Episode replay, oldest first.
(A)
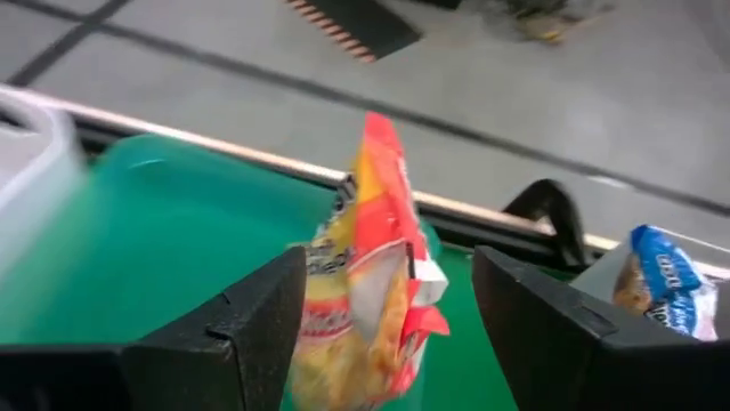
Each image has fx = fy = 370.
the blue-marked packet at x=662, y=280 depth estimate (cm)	20.2
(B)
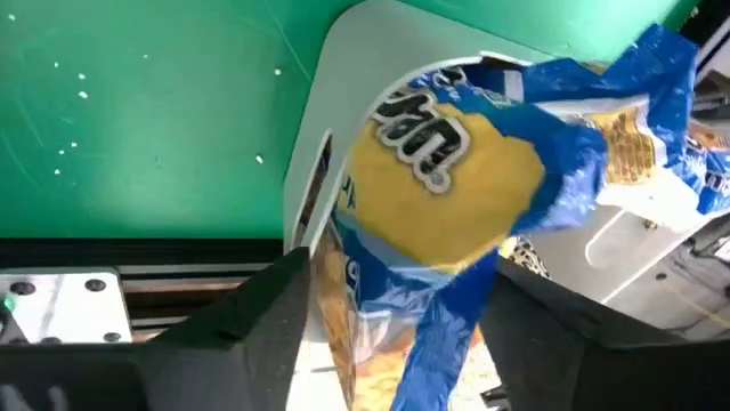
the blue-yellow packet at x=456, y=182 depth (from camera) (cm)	7.8
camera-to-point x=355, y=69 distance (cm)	12.3
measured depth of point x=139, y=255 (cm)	20.5
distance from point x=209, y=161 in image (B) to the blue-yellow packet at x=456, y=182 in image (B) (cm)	14.9
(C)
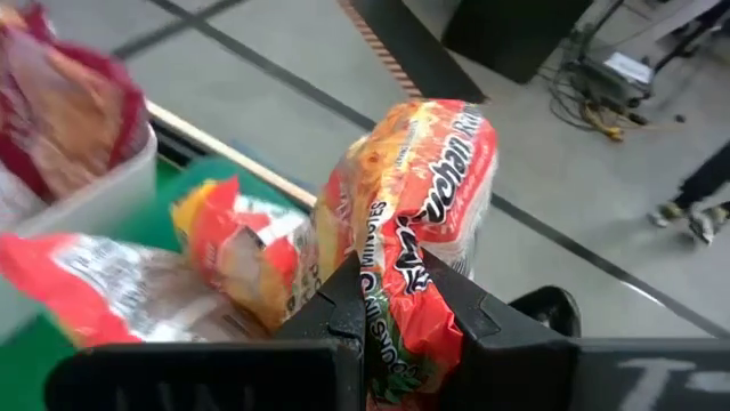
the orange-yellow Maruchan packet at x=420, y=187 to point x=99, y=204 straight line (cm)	19.2
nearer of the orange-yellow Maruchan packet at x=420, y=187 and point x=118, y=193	orange-yellow Maruchan packet at x=420, y=187
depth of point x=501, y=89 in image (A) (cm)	193.4
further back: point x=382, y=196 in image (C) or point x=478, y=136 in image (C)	point x=478, y=136 in image (C)
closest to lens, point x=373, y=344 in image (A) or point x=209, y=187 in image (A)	point x=373, y=344 in image (A)
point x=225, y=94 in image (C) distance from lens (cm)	157.2
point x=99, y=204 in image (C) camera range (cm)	20.3
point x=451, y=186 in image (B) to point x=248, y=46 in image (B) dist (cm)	12.2
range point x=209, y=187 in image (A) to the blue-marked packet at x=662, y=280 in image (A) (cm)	27.0
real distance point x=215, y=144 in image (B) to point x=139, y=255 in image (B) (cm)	8.0
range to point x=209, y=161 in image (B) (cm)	18.9
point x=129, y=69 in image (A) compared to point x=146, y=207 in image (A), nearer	point x=146, y=207 in image (A)
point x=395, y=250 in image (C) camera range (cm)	8.5
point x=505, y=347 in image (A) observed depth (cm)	8.7
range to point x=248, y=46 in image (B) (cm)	15.8
